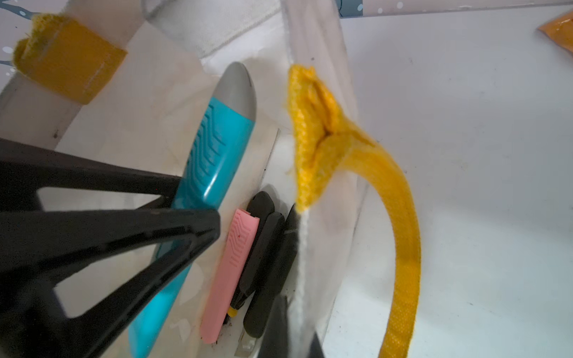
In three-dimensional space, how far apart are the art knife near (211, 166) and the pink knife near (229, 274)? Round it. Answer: Approx. 0.18 m
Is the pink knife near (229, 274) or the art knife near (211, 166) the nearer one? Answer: The art knife
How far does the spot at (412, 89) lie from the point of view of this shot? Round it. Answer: Approx. 0.29 m
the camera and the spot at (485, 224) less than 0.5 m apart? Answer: Yes
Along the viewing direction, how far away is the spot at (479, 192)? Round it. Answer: Approx. 0.24 m
